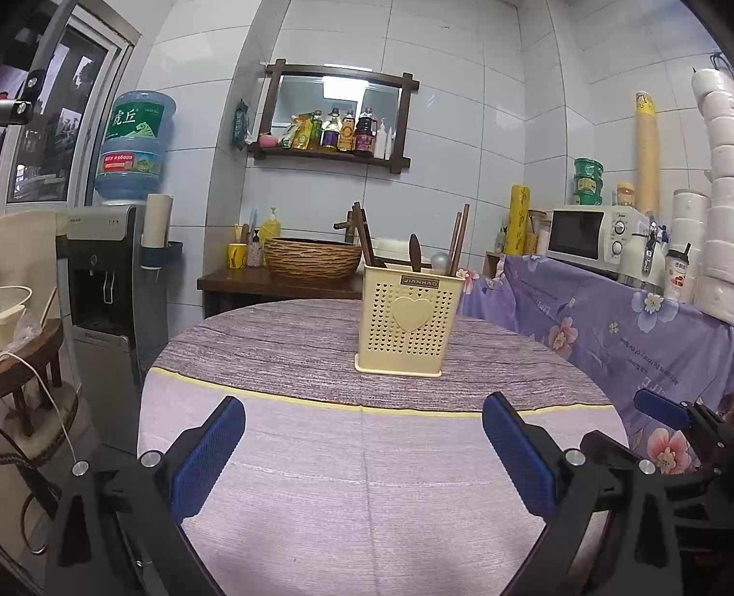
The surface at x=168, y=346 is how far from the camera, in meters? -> 0.390m.
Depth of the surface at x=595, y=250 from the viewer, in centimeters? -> 85.4cm.
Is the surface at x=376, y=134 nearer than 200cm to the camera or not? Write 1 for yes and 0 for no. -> 1
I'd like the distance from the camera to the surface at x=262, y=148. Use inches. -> 46.8in.
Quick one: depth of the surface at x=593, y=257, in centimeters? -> 86.3cm.
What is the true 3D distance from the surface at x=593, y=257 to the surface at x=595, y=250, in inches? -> 1.1in.
